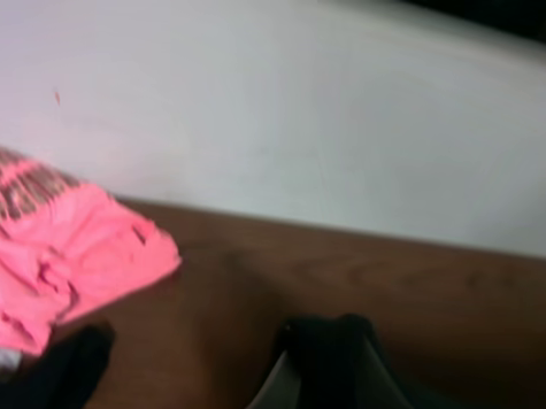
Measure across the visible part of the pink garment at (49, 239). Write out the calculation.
Actual size ≈ 24.2 cm
Edge pixels: (9, 347), (73, 178)
Apparent size = sqrt((73 - 9)^2 + (347 - 178)^2) = 181 px
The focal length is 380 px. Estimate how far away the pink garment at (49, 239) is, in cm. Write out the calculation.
Distance from the camera = focal length * actual size / apparent size = 380 * 24.2 / 181 = 50.8 cm
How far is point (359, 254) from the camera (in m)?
0.67
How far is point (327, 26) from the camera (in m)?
0.45
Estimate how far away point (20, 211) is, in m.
0.51
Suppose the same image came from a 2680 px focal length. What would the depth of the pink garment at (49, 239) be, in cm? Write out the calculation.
Distance from the camera = focal length * actual size / apparent size = 2680 * 24.2 / 181 = 358.3 cm
